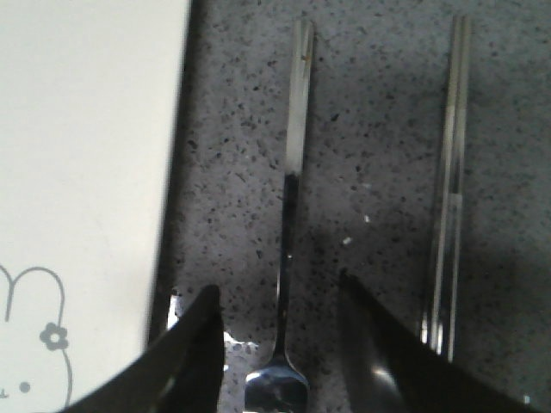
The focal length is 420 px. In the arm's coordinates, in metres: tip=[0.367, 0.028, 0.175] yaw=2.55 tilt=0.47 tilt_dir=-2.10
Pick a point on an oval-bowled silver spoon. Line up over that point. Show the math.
Oval-bowled silver spoon: pixel (276, 387)
Going straight down, the gripper lands at: (287, 289)
Offset right in the image: about -0.005 m
Offset up in the image: about -0.038 m
Image right, in the arm's axes = (cos(yaw), sin(yaw)) = (cos(2.55), sin(2.55)) = (-0.830, 0.558)
Image up, in the arm's axes = (-sin(yaw), cos(yaw)) = (-0.558, -0.830)
Move = offset right * image right + offset up * image up = -0.005 * (-0.830, 0.558) + (-0.038) * (-0.558, -0.830) = (0.025, 0.029) m
New position = tip + move = (0.367, 0.028) + (0.025, 0.029) = (0.392, 0.057) m
Distance to move = sqrt(0.025^2 + 0.029^2) = 0.038 m
Lined up to begin with (within 0.02 m)? 0.038 >= 0.02, so no
